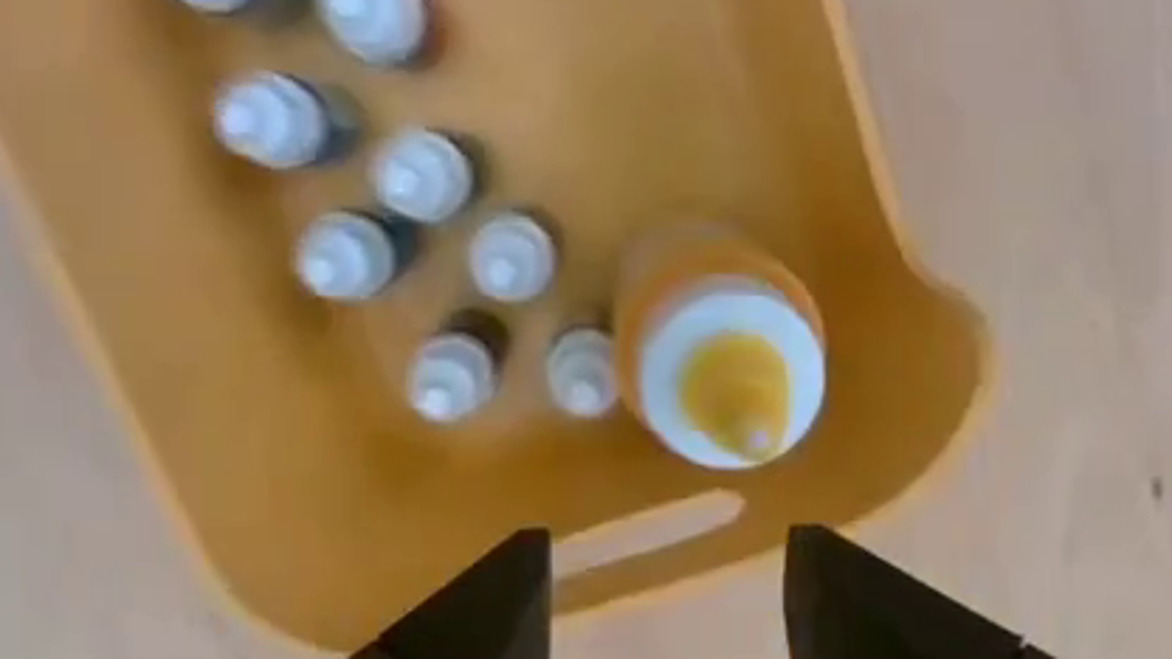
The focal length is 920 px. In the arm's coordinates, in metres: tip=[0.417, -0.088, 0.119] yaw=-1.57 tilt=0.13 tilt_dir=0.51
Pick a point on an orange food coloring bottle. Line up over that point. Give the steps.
Orange food coloring bottle: at (725, 370)
Going straight down, the gripper lands at: (667, 359)
Offset right in the image ≈ 0.008 m
Offset up in the image ≈ 0.017 m
Image right, in the arm's axes = (cos(yaw), sin(yaw)) = (cos(-1.57), sin(-1.57)) = (0.001, -1.000)
Image up, in the arm's axes = (-sin(yaw), cos(yaw)) = (1.000, 0.001)
Move = offset right · image right + offset up · image up = 0.008 · (0.001, -1.000) + 0.017 · (1.000, 0.001) = (0.017, -0.008) m
Target = tip + move = (0.417, -0.088) + (0.017, -0.008) = (0.434, -0.096) m
Distance to move = √(0.017² + (-0.008)²) = 0.019 m
Lined up before moving (within 0.02 m)? 0.019 < 0.02, so yes
